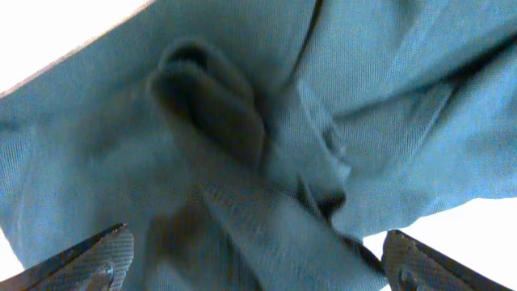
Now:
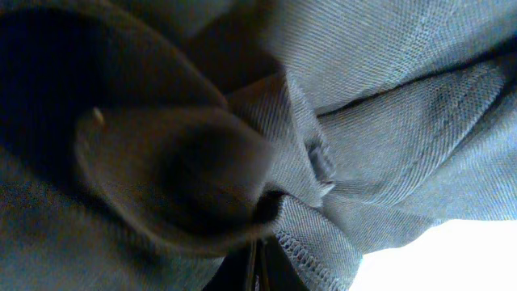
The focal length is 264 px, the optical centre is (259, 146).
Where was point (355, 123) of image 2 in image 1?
[365, 122]
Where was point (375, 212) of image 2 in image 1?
[387, 191]
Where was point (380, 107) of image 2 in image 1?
[381, 112]
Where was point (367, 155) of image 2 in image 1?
[374, 142]
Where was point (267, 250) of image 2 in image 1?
on the gripper
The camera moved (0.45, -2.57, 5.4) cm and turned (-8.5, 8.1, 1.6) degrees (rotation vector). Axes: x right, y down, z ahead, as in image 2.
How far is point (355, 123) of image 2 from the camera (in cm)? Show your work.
Same point in image 1: (365, 122)
Lens distortion: small
Corrected for the turn = (365, 122) rotated by (8.5, -8.1, -1.6) degrees = (325, 81)
Shift in y = 81 - 123 = -42 px
Pixels from centre = 81 - 146 = -65 px
Depth = (focal length × move down - pixels from centre × move ahead) / shift = (264 × (-2.57) - (-65) × 5.4) / (-42) = (-678.48 - (-351)) / (-42) = -327.48 / (-42) = 7.8 cm
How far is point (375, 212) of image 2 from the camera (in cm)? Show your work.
Same point in image 1: (387, 191)
Lens distortion: small
Corrected for the turn = (387, 191) rotated by (8.5, -8.1, -1.6) degrees = (343, 147)
Shift in y = 147 - 212 = -65 px
Pixels from centre = 147 - 146 = 1 px
Depth = (focal length × move down - pixels from centre × move ahead) / shift = (264 × (-2.57) - 1 × 5.4) / (-65) = (-678.48 - 5.4) / (-65) = -683.88 / (-65) = 10.5 cm
